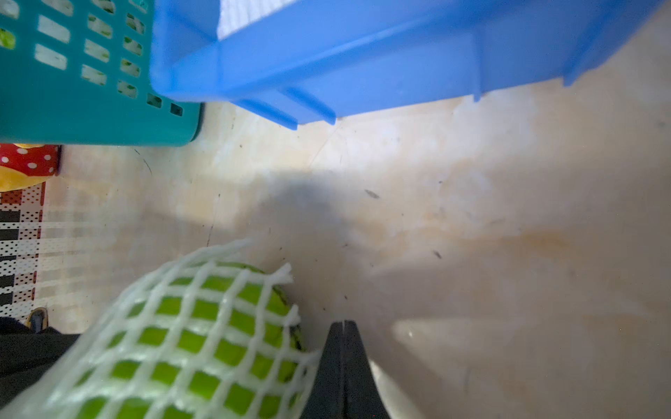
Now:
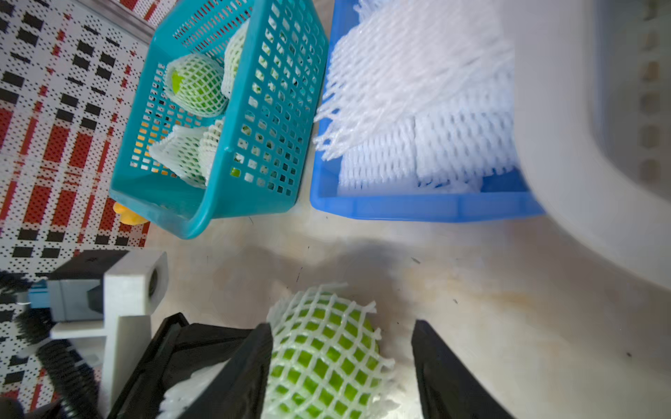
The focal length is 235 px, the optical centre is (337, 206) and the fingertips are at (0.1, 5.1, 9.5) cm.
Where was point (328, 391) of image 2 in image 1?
out of view
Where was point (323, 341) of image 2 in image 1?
[179, 365]
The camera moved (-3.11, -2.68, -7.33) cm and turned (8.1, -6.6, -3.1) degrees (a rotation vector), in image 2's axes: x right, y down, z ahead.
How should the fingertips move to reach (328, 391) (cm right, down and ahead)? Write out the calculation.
Match in image 1: out of view, so can't triangulate
Depth by eye ~ 13.1 cm
Right of the camera ~ -0.5 cm
Down from the camera ~ 9.7 cm
From the fingertips = (right, down, depth) - fingertips = (-0.5, 9.7, 13.1) - (0.1, 5.1, 9.5) = (-0.6, 4.6, 3.6) cm
Would closing now pinch that exact spot? no
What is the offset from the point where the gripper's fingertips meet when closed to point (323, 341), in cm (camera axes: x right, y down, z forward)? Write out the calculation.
Match in image 1: (179, 365)
Lens distortion: small
Without the rotation = (179, 365) rotated by (-8.1, 6.6, 3.1) degrees = (192, 395)
Shift in x = 192 - 323 = -131 px
Pixels from centre = 192 - 337 = -145 px
Depth = (focal length * move right - pixels from centre * move ahead) / shift = (235 * (-3.11) - (-145) * (-7.33)) / (-131) = (-730.85 - 1062.85) / (-131) = -1793.7 / (-131) = 13.7 cm
Right of the camera ~ -0.9 cm
Down from the camera ~ 7.4 cm
From the fingertips = (right, down, depth) - fingertips = (-0.9, 7.4, 13.7) - (0.1, 5.1, 9.5) = (-1.0, 2.3, 4.2) cm
Would closing now pinch that exact spot? no
